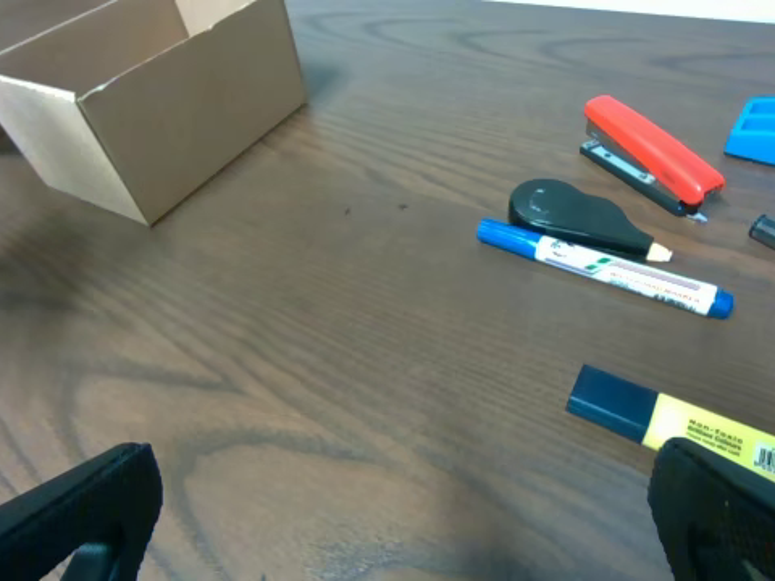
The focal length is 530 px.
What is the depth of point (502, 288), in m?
0.30
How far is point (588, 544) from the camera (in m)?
0.20
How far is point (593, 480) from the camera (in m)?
0.22
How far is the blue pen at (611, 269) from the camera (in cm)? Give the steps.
Real size: about 13.9 cm
Edges: (478, 227), (732, 308)
Apparent size = sqrt((732 - 478)^2 + (308 - 227)^2) = 267 px
Depth = focal length * real size / apparent size = 530 * 13.9 / 267 = 27.6 cm
